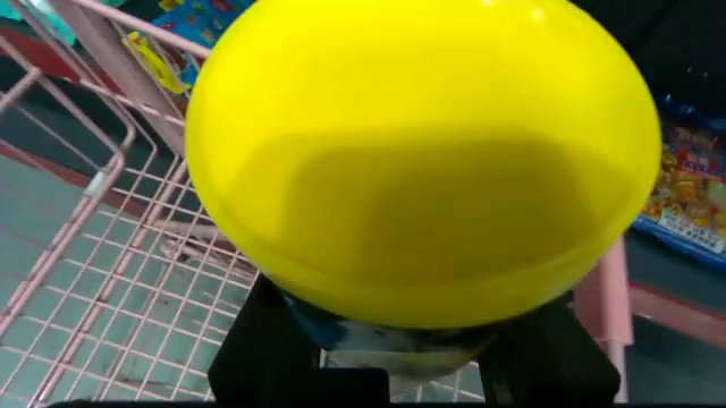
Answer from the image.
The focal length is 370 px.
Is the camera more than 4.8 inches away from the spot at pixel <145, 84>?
Yes.

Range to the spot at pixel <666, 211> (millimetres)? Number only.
437

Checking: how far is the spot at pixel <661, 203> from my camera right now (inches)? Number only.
17.4

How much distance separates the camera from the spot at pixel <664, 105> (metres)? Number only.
0.510

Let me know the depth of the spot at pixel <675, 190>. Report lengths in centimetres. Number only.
45.2

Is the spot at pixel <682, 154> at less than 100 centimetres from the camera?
Yes.

